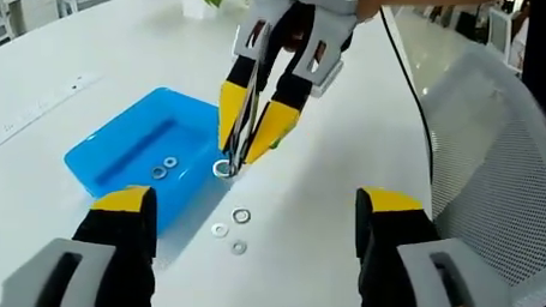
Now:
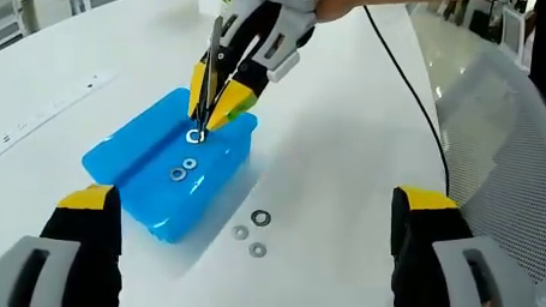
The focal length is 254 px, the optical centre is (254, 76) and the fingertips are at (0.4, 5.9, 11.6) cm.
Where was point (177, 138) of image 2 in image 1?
[159, 137]
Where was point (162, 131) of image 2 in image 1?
[144, 130]
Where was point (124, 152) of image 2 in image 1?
[106, 151]
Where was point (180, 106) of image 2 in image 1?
[164, 106]
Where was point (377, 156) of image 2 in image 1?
[359, 156]
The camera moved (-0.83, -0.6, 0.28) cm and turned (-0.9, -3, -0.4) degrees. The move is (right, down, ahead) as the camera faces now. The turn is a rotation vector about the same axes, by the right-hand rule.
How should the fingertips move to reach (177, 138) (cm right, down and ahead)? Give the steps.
In image 1: (159, 137)
Lens distortion: small
Without the rotation = (159, 137) rotated by (0.9, 3, 0.4) degrees = (174, 131)
Parallax in y = 131 − 138 = -7 px, too small to triangulate
Estimated depth ≈ 31.4 cm
Right of the camera ≈ -10.2 cm
Down from the camera ≈ 8.1 cm
Offset = (right, down, depth) − fingertips = (-10.2, 8.1, 31.4) − (0.4, 5.9, 11.6) = (-10.6, 2.2, 19.8) cm
Is that point where the fingertips would close? no
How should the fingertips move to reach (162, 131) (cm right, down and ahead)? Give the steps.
In image 1: (144, 130)
Lens distortion: small
Without the rotation = (144, 130) rotated by (0.9, 3, 0.4) degrees = (159, 124)
Parallax in y = 124 − 131 = -7 px, too small to triangulate
Estimated depth ≈ 30.7 cm
Right of the camera ≈ -11.9 cm
Down from the camera ≈ 7.1 cm
Offset = (right, down, depth) − fingertips = (-11.9, 7.1, 30.7) − (0.4, 5.9, 11.6) = (-12.3, 1.2, 19.1) cm
Is that point where the fingertips would close? no
